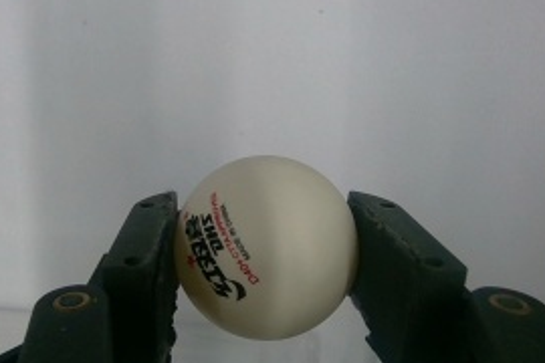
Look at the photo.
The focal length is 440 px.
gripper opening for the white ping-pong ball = 34 millimetres
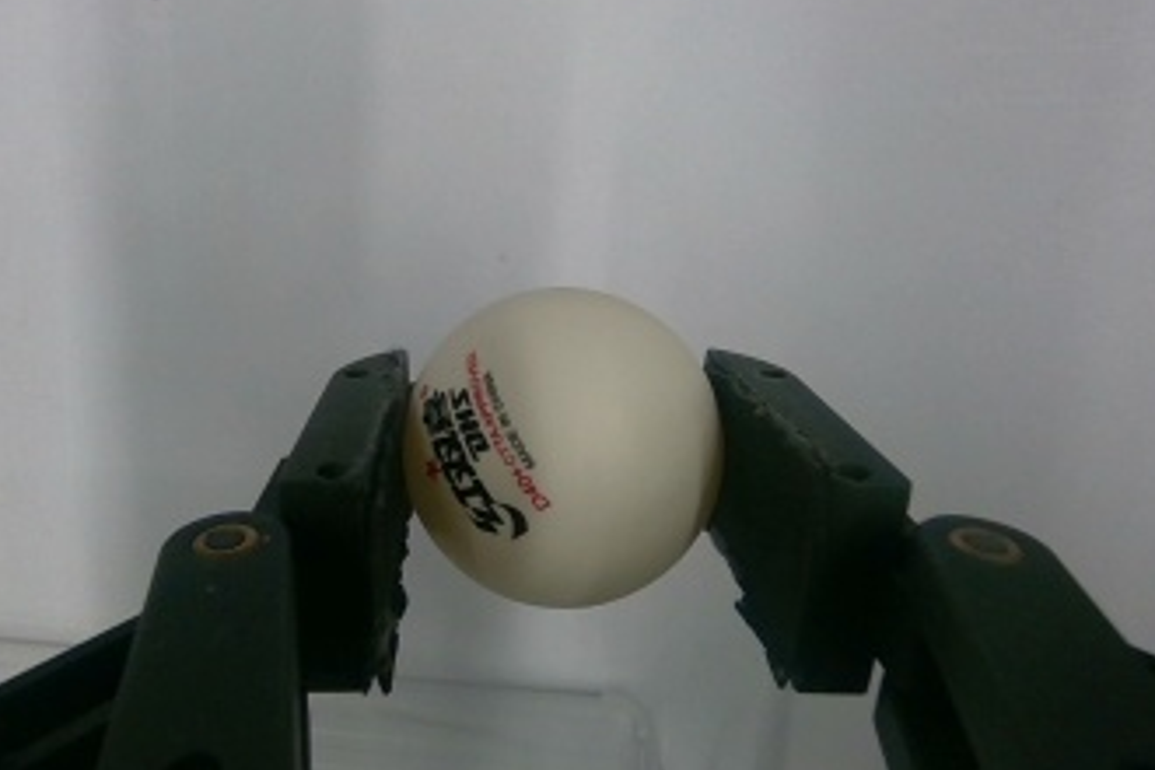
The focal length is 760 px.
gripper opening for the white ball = 35 millimetres
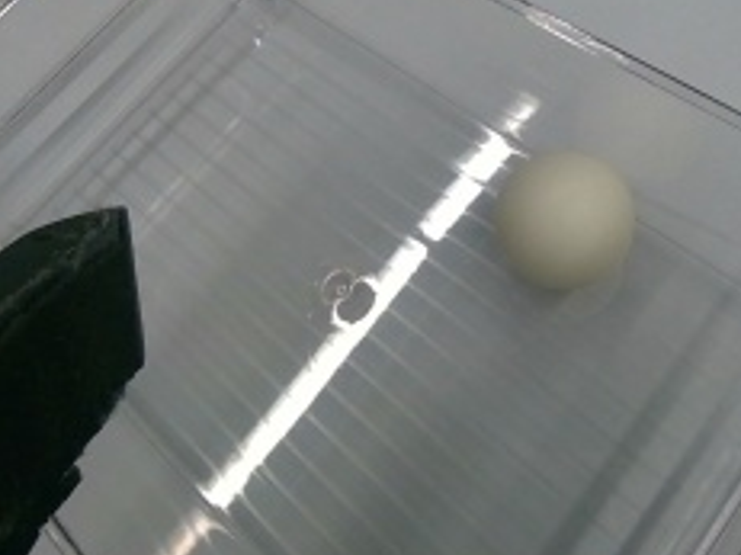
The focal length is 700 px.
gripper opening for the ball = 40 millimetres
